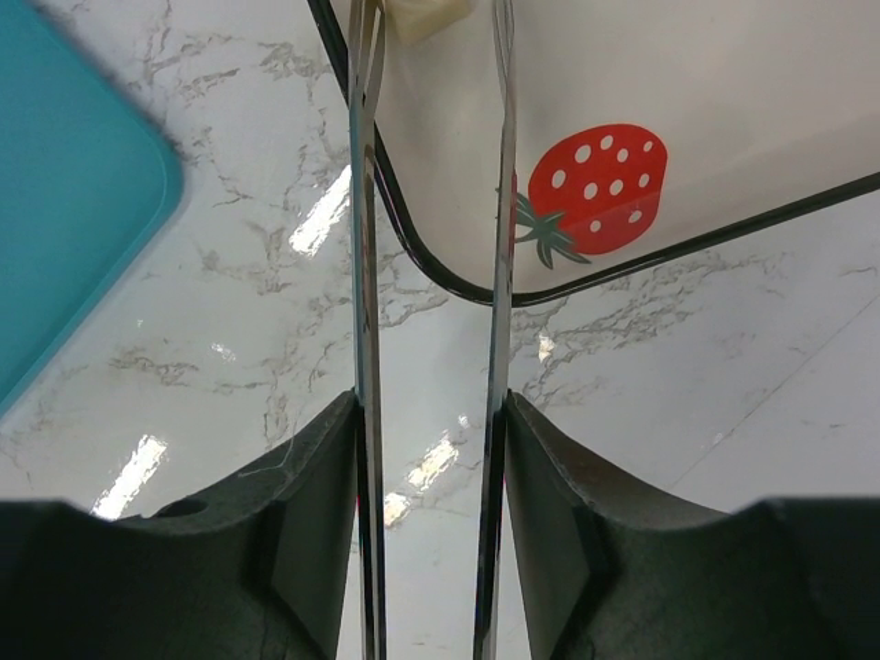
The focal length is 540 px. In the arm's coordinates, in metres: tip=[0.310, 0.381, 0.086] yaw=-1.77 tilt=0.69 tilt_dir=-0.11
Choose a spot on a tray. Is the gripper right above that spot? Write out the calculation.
Tray: pixel (90, 178)
Spot straight below the gripper: (445, 351)
Offset right in the picture ≈ -0.143 m
Offset up in the picture ≈ 0.070 m
Picture right, in the arm's axes = (cos(yaw), sin(yaw)) = (cos(-1.77), sin(-1.77)) = (-0.198, -0.980)
Picture up, in the arm's axes = (-sin(yaw), cos(yaw)) = (0.980, -0.198)
Move = offset right × picture right + offset up × picture up = -0.143 × (-0.198, -0.980) + 0.070 × (0.980, -0.198) = (0.097, 0.126) m
New position = tip + move = (0.310, 0.381) + (0.097, 0.126) = (0.407, 0.507) m
Distance to move = √(0.097² + 0.126²) = 0.159 m
Lined up (within 0.02 m)? 0.159 ≥ 0.02, so no
